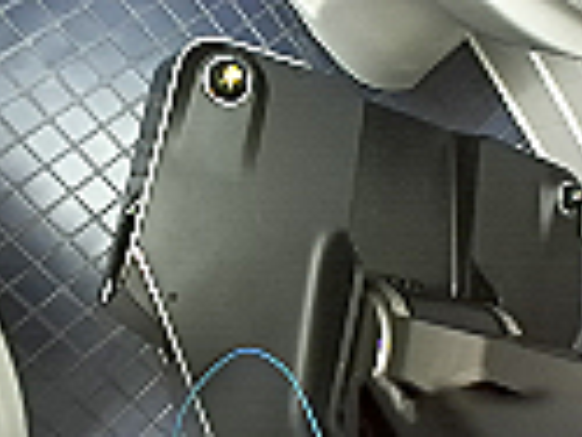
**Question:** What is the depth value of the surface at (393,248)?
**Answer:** Approximately 569 mm.

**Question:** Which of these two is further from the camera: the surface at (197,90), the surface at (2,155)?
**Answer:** The surface at (2,155).

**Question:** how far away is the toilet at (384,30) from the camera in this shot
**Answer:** Approximately 710 mm.

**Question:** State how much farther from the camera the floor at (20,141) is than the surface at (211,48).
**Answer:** Approximately 170 mm.

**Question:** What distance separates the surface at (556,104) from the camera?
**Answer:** Approximately 921 mm.

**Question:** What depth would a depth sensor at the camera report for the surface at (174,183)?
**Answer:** Approximately 435 mm.

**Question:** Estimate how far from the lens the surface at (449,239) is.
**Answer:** Approximately 604 mm.

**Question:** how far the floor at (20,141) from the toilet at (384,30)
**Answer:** Approximately 600 mm.

